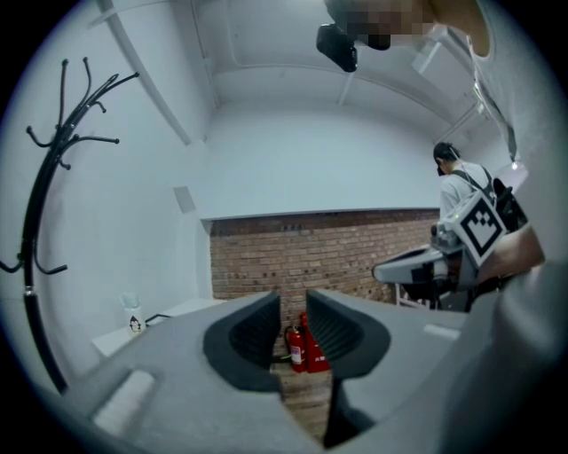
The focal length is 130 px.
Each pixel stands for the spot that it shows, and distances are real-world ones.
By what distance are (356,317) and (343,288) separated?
3.941 ft

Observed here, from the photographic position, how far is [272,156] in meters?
1.08

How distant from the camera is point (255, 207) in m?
1.00

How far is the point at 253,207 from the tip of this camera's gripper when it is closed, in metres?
0.95

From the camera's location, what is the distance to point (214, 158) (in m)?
1.05

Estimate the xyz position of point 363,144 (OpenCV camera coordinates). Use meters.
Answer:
(0.804, -0.880, 1.177)

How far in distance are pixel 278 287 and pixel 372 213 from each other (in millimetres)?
1119

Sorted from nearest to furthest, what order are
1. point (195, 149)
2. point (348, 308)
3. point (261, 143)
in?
point (348, 308) → point (195, 149) → point (261, 143)

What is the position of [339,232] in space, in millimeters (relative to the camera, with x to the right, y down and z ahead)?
(460, 45, 1143)

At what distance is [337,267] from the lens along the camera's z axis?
3.578ft

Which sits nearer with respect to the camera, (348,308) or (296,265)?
(348,308)

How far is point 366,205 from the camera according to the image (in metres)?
1.06

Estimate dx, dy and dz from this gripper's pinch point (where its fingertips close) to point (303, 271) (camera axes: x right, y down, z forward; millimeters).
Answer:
(128, 313, 963)

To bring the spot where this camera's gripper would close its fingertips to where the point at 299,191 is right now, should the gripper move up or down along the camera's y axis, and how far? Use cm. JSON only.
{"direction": "up", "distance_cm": 33.9}

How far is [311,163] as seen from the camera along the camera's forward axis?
109.2 cm

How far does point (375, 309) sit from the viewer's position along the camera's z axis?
0.06 meters

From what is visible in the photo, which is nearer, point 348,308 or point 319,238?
point 348,308

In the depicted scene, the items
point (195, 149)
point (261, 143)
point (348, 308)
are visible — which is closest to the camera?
point (348, 308)

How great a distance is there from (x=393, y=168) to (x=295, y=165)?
3.576ft

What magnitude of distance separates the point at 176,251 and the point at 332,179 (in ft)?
4.46

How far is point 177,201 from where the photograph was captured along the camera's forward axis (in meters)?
0.85

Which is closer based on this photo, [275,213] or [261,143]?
[275,213]

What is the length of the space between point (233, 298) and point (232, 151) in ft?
4.24

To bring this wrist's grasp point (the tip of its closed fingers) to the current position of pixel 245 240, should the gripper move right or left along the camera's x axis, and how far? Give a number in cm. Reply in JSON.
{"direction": "left", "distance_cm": 36.3}

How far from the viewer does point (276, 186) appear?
3.412 ft

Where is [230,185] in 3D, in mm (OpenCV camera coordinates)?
(-468, -344, 1020)

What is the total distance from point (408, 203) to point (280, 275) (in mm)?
1462
